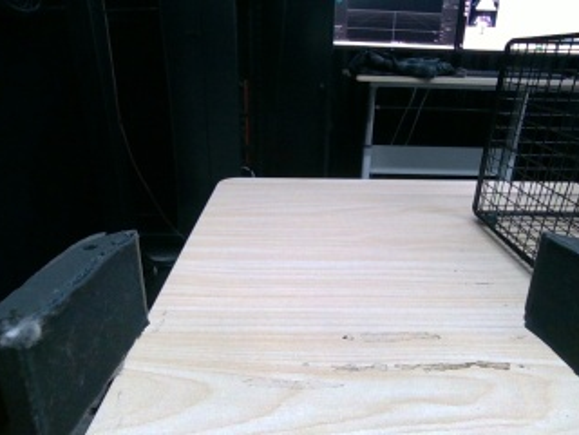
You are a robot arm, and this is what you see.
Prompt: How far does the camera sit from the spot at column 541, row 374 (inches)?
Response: Its depth is about 7.8 in.

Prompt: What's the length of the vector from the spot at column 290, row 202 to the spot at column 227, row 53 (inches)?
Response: Around 44.7 in.

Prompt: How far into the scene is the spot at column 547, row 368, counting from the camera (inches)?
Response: 7.9 in or so.

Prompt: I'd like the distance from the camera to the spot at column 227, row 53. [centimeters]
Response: Close to 139.2 cm.

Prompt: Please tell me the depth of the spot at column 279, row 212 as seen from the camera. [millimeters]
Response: It's about 401 mm away.

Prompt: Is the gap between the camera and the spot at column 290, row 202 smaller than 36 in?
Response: yes

